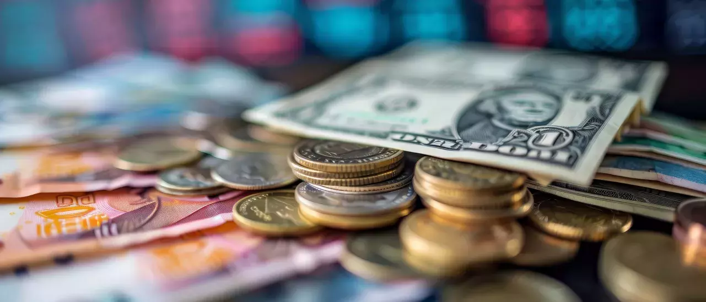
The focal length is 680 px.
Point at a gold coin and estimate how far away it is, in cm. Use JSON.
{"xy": [459, 239], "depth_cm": 12.2}
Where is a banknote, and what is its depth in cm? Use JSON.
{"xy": [459, 118], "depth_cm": 16.5}
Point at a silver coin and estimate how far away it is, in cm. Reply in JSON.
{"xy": [354, 201], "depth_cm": 13.8}
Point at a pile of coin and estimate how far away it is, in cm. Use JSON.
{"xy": [351, 184], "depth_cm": 14.2}
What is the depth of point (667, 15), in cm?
20.8
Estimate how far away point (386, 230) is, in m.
0.13
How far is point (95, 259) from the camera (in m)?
0.13
